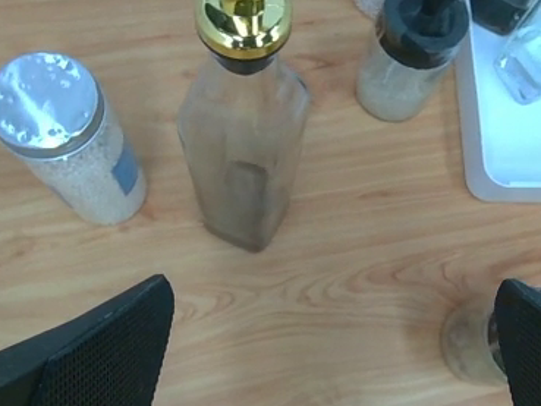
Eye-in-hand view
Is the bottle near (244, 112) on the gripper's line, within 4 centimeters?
nope

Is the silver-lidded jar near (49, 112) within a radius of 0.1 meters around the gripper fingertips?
nope

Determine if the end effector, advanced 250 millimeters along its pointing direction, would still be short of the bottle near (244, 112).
nope

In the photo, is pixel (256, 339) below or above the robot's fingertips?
below

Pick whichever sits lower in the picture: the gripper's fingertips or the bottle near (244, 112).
the gripper's fingertips

